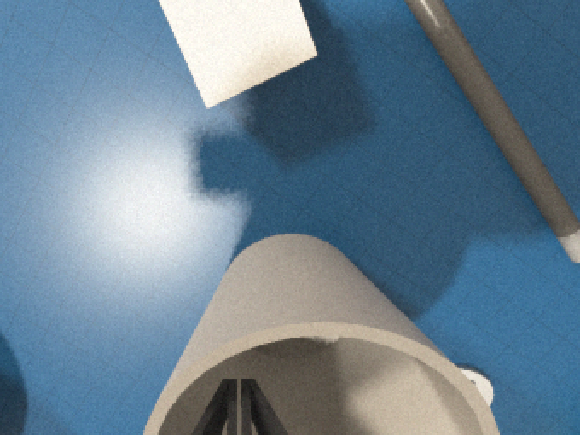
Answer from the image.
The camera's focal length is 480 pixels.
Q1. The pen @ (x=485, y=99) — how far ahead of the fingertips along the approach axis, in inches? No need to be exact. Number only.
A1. 2

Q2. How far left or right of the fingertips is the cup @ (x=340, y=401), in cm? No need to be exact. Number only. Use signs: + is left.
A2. -4

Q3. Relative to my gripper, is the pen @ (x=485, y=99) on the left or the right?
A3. right

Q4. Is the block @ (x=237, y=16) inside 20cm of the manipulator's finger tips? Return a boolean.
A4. true

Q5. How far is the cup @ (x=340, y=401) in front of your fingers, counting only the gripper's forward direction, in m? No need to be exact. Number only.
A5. 0.03

